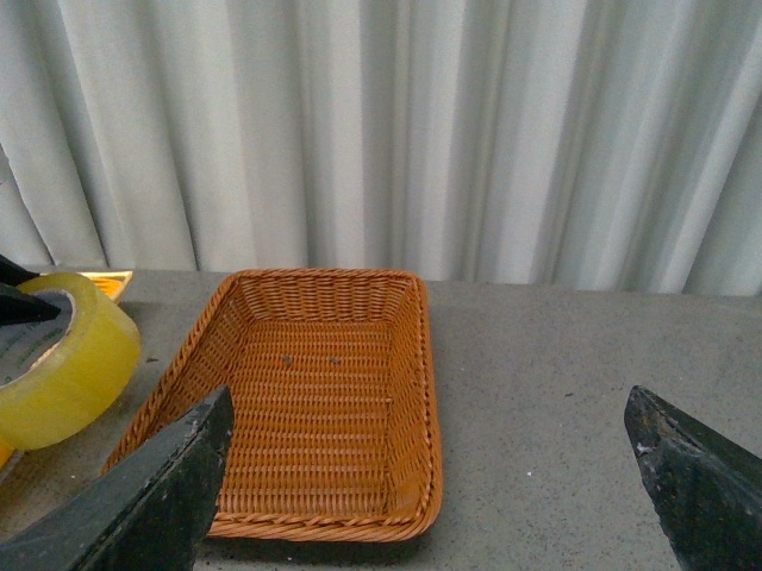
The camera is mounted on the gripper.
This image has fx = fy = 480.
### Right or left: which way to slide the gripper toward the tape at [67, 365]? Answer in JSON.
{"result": "left"}

